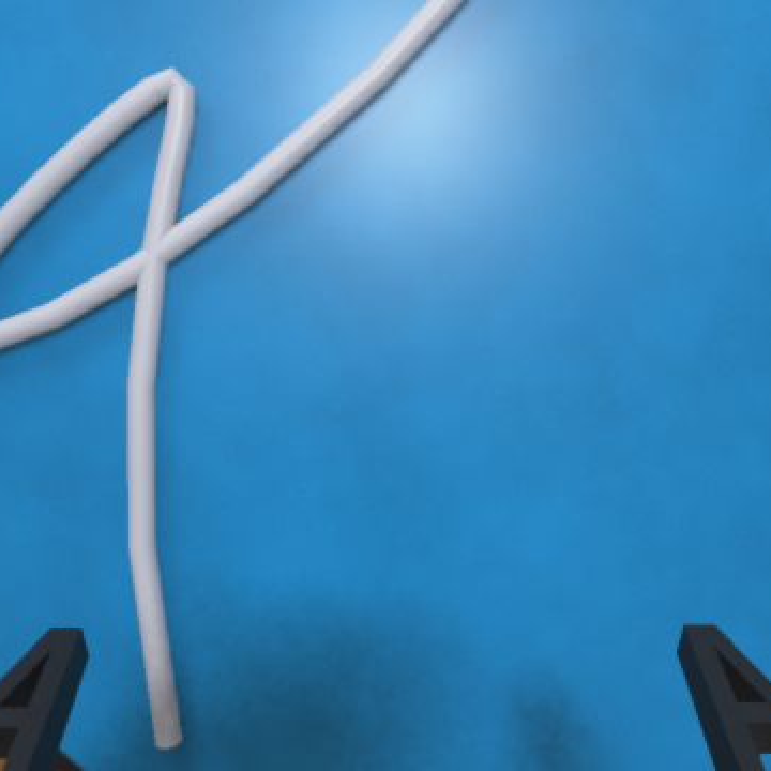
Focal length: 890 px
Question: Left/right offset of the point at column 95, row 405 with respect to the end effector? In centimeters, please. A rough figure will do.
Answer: 8 left

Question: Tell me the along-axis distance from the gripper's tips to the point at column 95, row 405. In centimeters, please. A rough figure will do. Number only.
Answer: 12

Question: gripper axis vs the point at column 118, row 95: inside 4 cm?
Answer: no

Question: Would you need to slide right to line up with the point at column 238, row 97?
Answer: no

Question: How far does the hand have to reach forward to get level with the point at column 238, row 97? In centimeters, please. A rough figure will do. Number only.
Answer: 15

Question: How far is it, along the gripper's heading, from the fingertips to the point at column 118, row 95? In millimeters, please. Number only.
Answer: 153

